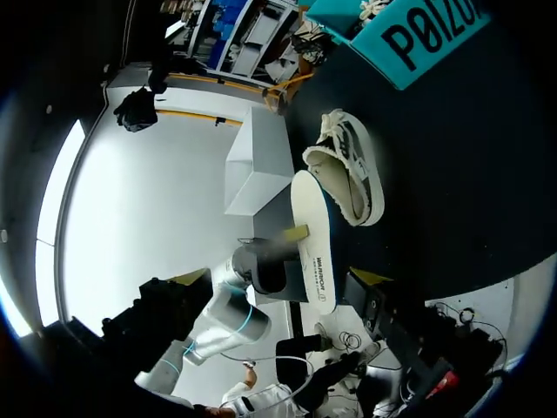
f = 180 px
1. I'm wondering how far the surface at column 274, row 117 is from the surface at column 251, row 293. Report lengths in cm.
115.4 cm
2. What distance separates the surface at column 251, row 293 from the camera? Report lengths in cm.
122.5 cm
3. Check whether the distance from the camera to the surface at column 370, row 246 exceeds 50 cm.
no
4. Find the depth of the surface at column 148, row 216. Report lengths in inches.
51.6 in
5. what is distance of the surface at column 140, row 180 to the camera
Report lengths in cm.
135.9 cm
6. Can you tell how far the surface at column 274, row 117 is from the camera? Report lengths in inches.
24.9 in
